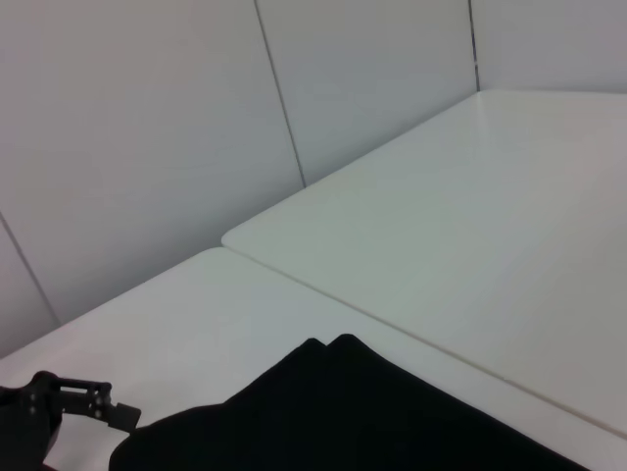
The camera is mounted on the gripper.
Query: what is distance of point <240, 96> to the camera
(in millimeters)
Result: I'd estimate 810 mm.
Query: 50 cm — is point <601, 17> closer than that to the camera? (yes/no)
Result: No
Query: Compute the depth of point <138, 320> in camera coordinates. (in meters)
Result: Estimated at 0.67 m.
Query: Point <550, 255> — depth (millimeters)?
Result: 584 mm, roughly.
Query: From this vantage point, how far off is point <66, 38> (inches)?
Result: Depth: 26 in.
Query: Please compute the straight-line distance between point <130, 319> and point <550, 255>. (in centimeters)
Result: They're about 46 cm apart.
